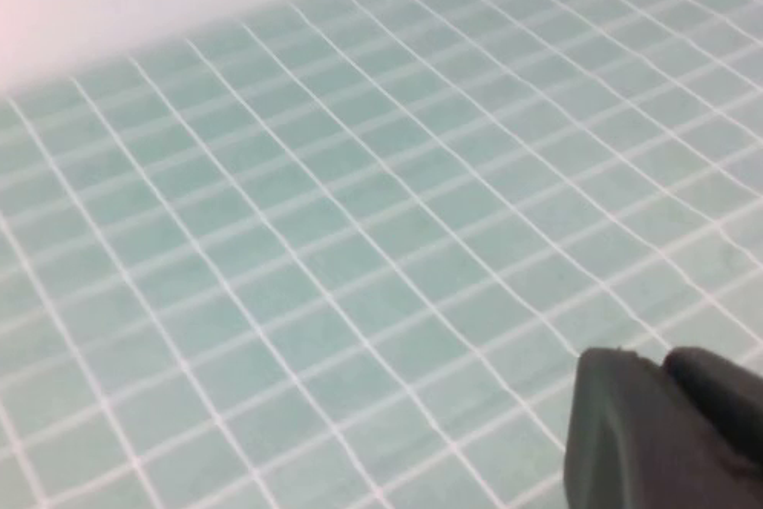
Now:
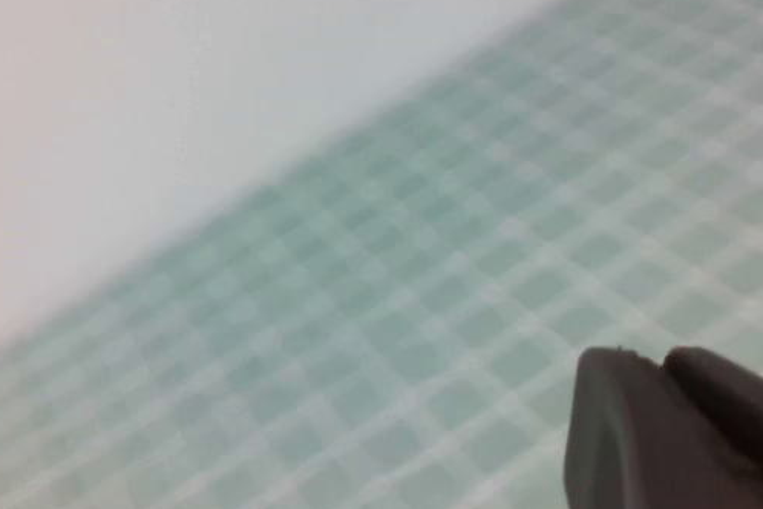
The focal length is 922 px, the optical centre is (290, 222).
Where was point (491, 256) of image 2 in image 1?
[229, 255]
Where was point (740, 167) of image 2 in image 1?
[487, 209]
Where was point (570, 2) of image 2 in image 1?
out of view
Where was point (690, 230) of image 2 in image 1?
[432, 267]
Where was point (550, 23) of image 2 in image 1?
[327, 3]
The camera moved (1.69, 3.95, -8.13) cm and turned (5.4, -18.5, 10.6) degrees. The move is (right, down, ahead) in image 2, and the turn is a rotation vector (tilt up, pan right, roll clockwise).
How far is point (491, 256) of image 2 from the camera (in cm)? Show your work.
Match in image 1: (229, 255)
Lens distortion: small
Corrected for the turn = (229, 255) rotated by (-5.4, 18.5, -10.6) degrees = (547, 328)
Shift in y = 328 − 256 = 72 px
Pixels from centre = 328 − 222 = 106 px
Depth = (focal length × move down − pixels from centre × move ahead) / shift = (922 × 3.95 − 106 × (-8.13)) / 72 = (3641.9 − (-861.78)) / 72 = 4503.68 / 72 = 62.6 cm
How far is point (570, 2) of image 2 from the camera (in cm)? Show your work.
Match in image 1: out of view, so can't triangulate
Depth by eye ≈ 81.7 cm
